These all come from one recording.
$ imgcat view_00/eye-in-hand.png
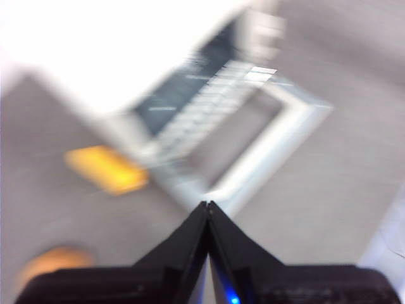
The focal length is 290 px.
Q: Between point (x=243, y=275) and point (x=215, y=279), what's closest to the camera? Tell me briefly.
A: Looks like point (x=243, y=275).
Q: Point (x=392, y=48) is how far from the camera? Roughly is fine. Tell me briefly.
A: That's 587 millimeters.
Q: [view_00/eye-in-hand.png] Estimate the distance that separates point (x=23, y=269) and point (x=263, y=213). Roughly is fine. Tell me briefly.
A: Roughly 424 millimeters in a straight line.
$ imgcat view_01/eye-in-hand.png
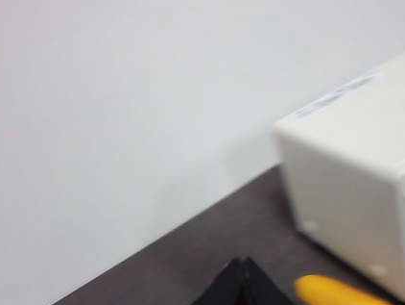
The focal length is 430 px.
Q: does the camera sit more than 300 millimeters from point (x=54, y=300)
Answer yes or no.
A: Yes
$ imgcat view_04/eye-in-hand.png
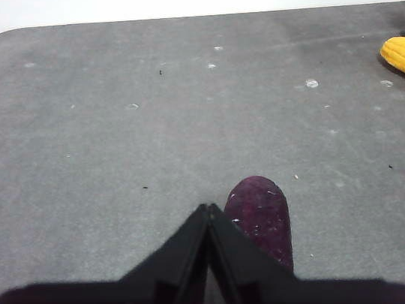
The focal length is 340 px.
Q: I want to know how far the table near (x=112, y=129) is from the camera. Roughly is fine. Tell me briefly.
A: Maybe 374 millimeters.
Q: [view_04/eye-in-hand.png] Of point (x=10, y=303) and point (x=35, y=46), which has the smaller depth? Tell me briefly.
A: I'd say point (x=10, y=303).
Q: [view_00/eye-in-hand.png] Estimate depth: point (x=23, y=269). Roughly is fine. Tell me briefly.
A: The depth is 493 millimeters.
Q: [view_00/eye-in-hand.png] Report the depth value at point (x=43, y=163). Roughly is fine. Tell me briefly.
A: About 572 millimeters from the camera.
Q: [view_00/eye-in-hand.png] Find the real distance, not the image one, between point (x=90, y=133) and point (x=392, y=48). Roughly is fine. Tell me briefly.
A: About 638 millimeters, straight-line.
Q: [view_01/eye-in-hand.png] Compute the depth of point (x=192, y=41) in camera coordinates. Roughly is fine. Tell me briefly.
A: It's about 703 millimeters away.
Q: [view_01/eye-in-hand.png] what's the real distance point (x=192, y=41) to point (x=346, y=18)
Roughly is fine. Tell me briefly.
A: My estimate is 339 millimeters.
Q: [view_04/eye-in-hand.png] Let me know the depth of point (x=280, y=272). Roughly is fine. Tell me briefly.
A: It's roughly 81 millimeters from the lens.
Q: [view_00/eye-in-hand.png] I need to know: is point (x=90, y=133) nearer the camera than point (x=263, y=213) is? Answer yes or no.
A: No
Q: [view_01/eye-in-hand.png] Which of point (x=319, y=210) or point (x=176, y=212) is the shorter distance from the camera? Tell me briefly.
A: Point (x=319, y=210) sits closer.
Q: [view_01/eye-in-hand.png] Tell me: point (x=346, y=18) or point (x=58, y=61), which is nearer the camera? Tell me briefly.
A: Point (x=58, y=61), by the look of it.
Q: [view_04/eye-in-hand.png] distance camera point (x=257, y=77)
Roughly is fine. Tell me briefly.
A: Close to 455 millimeters.
